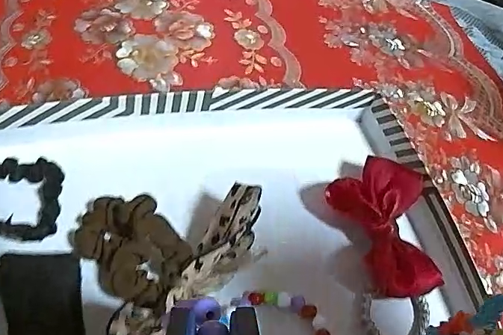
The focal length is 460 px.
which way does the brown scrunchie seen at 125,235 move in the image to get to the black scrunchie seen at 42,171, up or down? Up.
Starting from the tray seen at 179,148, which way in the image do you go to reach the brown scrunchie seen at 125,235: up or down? Down.
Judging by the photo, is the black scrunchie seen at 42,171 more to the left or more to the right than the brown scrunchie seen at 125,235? Left.
